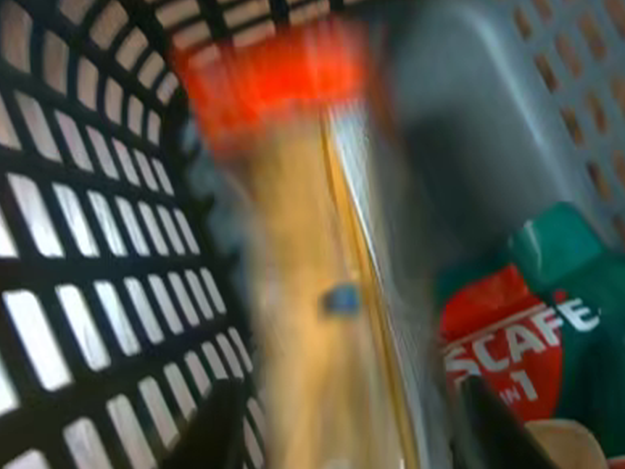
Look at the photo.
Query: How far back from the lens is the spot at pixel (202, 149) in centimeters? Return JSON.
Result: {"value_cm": 32.5}
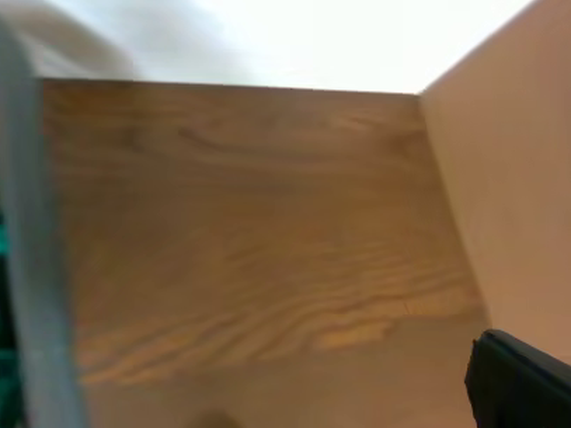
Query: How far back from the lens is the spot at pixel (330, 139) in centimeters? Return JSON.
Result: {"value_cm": 65.6}
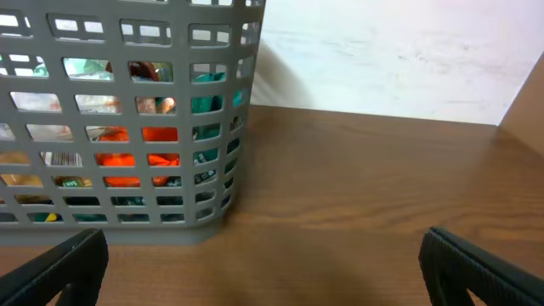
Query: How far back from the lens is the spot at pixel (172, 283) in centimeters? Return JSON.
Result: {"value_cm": 25.3}
